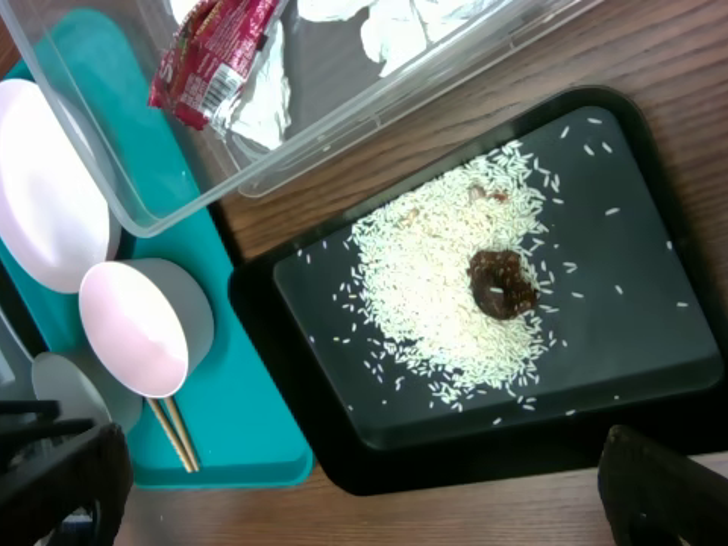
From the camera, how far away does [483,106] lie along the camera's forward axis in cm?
26.9

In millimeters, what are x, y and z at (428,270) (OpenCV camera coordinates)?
(41, -1, 312)

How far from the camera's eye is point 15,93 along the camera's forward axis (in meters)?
0.41

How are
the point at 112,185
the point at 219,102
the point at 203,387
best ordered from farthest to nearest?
1. the point at 203,387
2. the point at 219,102
3. the point at 112,185

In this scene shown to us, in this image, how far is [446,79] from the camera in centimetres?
26.9

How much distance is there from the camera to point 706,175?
235mm

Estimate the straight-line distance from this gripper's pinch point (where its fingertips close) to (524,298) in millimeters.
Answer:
209

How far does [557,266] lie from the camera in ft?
0.91

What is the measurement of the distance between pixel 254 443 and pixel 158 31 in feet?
1.13

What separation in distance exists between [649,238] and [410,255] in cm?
13.3

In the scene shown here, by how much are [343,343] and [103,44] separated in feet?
0.93

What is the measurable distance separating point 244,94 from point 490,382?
241 millimetres

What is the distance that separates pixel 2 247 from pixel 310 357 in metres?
0.38

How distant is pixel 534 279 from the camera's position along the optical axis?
28.5cm

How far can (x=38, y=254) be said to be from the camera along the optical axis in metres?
0.47

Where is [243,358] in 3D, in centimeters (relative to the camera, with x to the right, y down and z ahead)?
(-10.2, 7.3, 41.8)

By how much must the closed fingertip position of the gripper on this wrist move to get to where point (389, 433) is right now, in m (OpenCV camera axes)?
(0.020, 0.087, 0.280)

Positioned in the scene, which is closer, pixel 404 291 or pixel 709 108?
pixel 709 108

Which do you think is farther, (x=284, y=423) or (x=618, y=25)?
(x=284, y=423)

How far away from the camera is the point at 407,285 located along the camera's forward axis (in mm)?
323

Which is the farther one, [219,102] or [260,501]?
[260,501]

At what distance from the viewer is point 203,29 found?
0.900 feet

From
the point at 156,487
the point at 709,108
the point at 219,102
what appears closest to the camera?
the point at 709,108

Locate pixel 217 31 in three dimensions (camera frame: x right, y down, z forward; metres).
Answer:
(-0.084, -0.139, 0.280)

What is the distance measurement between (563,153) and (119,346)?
0.38 m

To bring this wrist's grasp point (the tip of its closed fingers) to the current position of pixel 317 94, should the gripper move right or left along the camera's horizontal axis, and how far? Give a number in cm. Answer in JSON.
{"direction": "left", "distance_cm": 2.8}

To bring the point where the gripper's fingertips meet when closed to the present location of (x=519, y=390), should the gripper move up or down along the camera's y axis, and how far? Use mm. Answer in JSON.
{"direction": "down", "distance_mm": 40}
